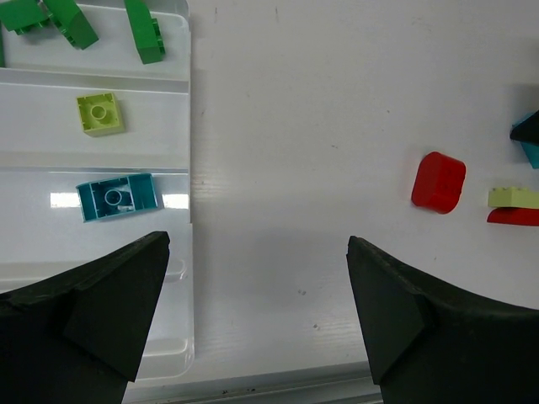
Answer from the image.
If I drew a straight line from the red lego seen at x=440, y=177 to the small dark green plastic brick seen at x=145, y=27, how long would it be?
[1] 0.319 meters [2] 0.176 meters
1
How wide do my fingers need to spread to hold the red lego seen at x=440, y=177?
[1] 0.022 meters [2] 0.046 meters [3] 0.095 meters
2
Could you check which is nearer to the camera, the red lego seen at x=440, y=177 or the small dark green plastic brick seen at x=145, y=27?
[1] the red lego [2] the small dark green plastic brick
2
